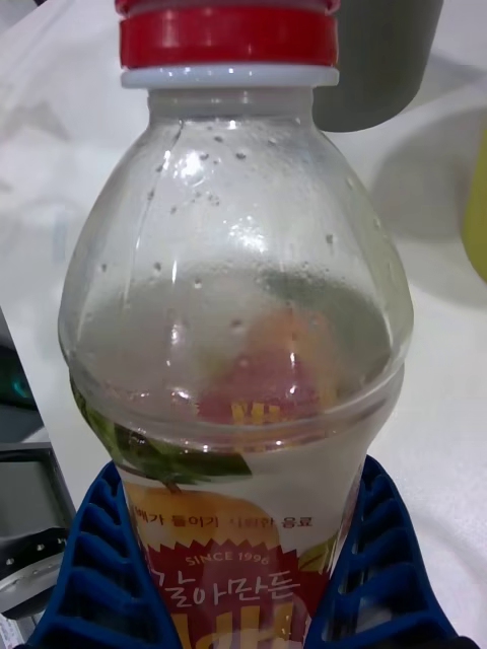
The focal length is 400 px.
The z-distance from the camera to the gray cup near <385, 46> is 0.352 m.
